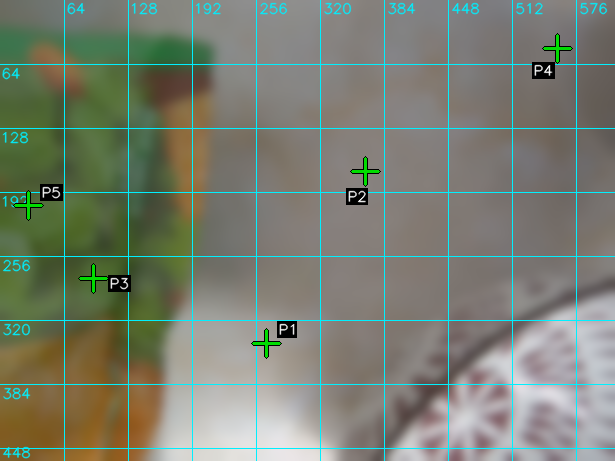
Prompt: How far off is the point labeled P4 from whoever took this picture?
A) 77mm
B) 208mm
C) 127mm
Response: C

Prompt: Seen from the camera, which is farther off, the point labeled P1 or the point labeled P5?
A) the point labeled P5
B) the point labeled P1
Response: B

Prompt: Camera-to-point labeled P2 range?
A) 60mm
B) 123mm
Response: B

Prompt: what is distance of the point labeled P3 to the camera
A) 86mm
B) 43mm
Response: A

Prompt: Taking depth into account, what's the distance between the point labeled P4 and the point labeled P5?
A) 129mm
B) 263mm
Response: A

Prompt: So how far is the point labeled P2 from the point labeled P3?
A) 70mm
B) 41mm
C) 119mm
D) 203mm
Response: A

